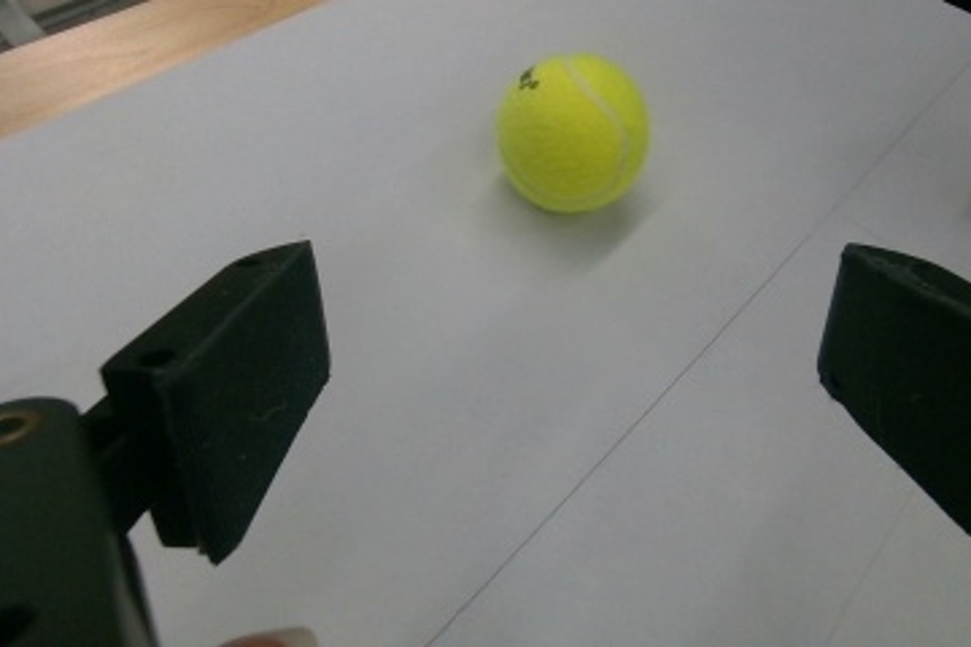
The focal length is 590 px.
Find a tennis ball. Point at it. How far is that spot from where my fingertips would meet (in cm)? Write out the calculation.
Where the fingertips would meet: pixel (562, 298), depth ≈ 10.8 cm
Tennis ball: pixel (573, 111), depth ≈ 22.5 cm
Forward = object depth - fingertip depth = 22.5 - 10.8 = 11.7 cm
Right of the fingertips ≈ 0.9 cm
Down from the fingertips ≈ -7.7 cm
Straight-line distance = √(forward² + right² + down²) = √(11.7² + 0.9² + (-7.7)²) = 14.0 cm
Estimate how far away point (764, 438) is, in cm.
22.6
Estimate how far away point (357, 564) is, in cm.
18.8
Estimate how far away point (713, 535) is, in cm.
20.4
